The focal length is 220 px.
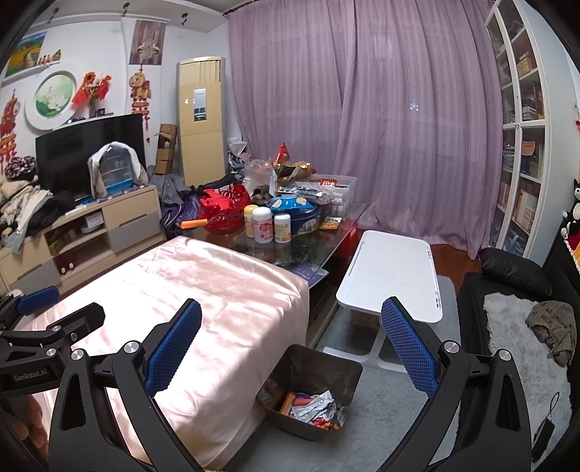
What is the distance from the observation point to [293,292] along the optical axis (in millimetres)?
475

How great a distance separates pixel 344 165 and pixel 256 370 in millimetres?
1661

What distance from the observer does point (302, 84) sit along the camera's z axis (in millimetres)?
1633

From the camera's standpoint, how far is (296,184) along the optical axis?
0.82 m

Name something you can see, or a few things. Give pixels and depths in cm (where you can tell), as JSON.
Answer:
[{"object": "glass table", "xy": [336, 232]}, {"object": "black sofa", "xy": [514, 269]}, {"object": "dark trash bin", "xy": [326, 363], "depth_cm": 49.0}, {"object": "blue tin", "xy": [297, 214], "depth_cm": 72.6}, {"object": "white side table", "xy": [391, 272], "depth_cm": 74.5}, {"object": "red basket", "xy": [224, 214], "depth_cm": 69.8}]

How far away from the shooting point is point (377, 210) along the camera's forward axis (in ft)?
5.58

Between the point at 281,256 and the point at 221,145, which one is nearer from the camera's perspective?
the point at 281,256

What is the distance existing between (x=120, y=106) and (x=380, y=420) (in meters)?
2.76

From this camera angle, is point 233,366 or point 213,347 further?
point 213,347

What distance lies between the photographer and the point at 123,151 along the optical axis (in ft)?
4.15

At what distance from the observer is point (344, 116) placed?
5.017 feet

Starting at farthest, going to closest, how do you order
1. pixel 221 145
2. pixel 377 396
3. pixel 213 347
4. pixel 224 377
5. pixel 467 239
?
pixel 221 145
pixel 467 239
pixel 377 396
pixel 213 347
pixel 224 377

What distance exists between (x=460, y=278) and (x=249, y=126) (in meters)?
2.29

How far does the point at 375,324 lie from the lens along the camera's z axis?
0.77m

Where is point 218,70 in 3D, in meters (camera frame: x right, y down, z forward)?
(-0.680, -1.623, 1.620)

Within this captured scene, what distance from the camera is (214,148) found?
6.364 ft

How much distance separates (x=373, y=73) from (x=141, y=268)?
6.270ft

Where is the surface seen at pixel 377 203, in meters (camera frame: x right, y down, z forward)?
(0.714, -0.290, 1.683)
